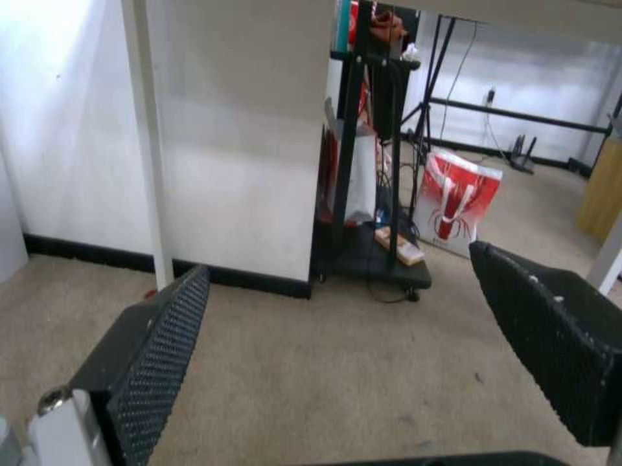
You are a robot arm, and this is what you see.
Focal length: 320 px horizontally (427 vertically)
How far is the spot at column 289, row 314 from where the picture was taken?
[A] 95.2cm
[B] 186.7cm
[A]
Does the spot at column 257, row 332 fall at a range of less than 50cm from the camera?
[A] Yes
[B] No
[B]
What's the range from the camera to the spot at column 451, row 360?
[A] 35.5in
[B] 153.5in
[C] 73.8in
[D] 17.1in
[A]
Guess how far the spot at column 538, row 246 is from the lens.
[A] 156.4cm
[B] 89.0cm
[A]
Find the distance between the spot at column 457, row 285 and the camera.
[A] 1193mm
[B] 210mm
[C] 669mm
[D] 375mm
[A]
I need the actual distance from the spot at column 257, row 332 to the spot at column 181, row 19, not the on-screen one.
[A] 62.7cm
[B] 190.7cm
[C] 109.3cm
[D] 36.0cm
[A]
